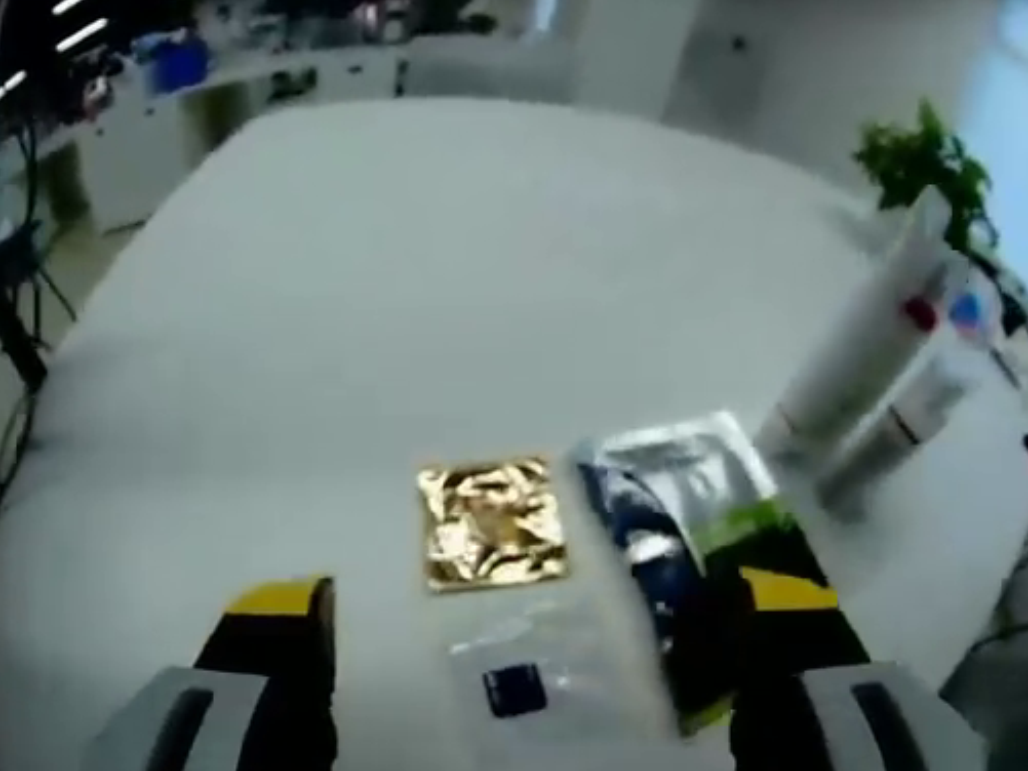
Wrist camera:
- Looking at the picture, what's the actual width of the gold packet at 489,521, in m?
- 0.062 m.
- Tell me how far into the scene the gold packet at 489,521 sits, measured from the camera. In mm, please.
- 194 mm.
